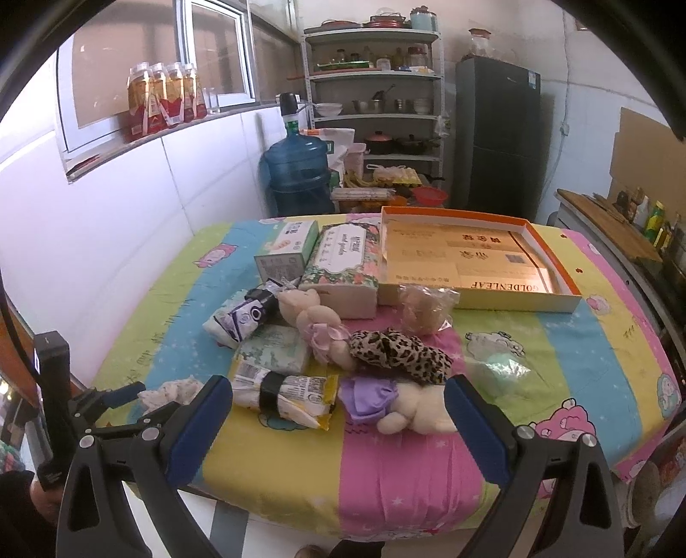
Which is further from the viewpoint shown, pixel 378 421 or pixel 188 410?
pixel 378 421

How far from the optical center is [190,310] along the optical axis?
1.149 ft

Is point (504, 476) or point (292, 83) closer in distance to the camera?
point (504, 476)

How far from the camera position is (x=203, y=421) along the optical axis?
0.268ft

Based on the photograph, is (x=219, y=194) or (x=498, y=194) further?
(x=498, y=194)

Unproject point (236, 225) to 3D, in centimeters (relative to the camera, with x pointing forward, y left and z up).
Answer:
(54.2, 23.1, 16.5)

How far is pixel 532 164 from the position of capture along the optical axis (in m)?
1.455

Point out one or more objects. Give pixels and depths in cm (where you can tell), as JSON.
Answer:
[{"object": "blue water jug", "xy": [298, 176]}, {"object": "pink-bowed plush", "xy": [320, 324], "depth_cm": 23.0}, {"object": "dark fridge", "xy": [497, 133], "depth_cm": 135.3}, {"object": "leopard scrunchie", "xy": [399, 354], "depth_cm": 20.3}, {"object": "purple-dressed plush", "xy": [399, 406], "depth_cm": 19.1}, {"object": "snack bag", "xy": [285, 397], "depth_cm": 21.2}]

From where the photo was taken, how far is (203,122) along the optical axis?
0.531 metres

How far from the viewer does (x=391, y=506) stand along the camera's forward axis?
158mm

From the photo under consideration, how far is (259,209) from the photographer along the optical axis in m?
0.958

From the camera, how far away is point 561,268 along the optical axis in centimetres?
29.8

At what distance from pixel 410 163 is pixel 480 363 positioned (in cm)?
210.7

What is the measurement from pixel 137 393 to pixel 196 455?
0.777 feet

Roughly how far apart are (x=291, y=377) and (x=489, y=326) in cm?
23.0

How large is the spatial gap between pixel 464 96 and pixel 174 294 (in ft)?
7.173

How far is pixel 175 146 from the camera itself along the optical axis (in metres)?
0.448

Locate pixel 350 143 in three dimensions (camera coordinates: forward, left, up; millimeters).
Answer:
(1239, -59, 844)
